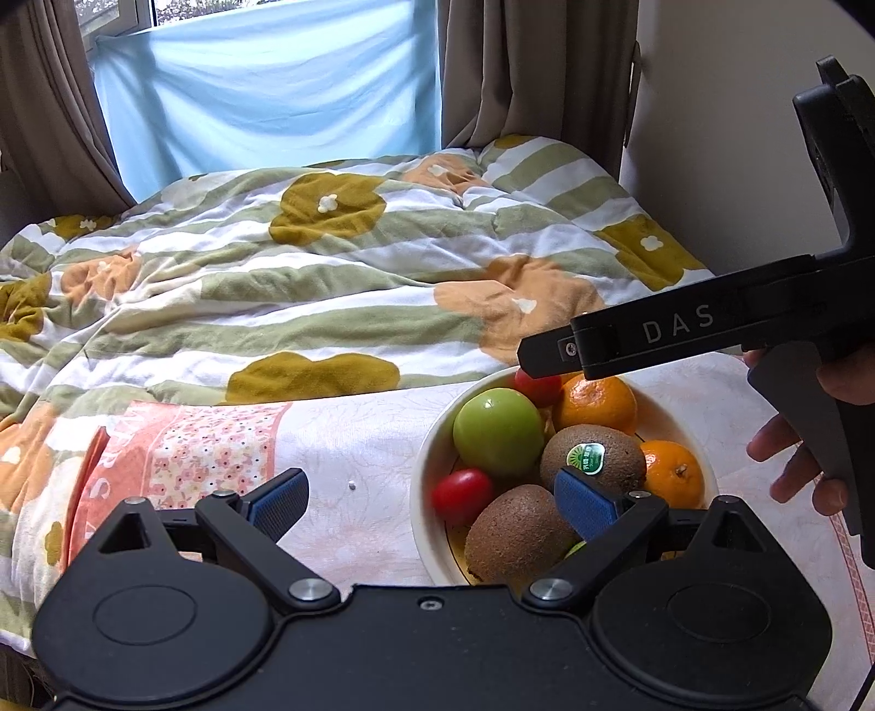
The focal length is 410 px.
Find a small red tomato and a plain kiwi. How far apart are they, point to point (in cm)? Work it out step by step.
Small red tomato: pixel (462, 492), depth ~ 22.2 cm
Plain kiwi: pixel (514, 538), depth ~ 19.4 cm
Difference across the image ~ 3.0 cm
Depth difference = 22.2 - 19.4 = 2.8 cm
Total distance = sqrt(difference across the image**2 + depth difference**2) = sqrt(3.0**2 + 2.8**2) = 4.1 cm
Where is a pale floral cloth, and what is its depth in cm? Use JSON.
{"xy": [356, 437], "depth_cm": 28.5}
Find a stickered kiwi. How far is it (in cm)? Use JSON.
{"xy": [593, 459], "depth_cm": 19.8}
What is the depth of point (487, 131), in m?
1.00
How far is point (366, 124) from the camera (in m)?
1.15
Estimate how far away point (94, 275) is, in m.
0.68
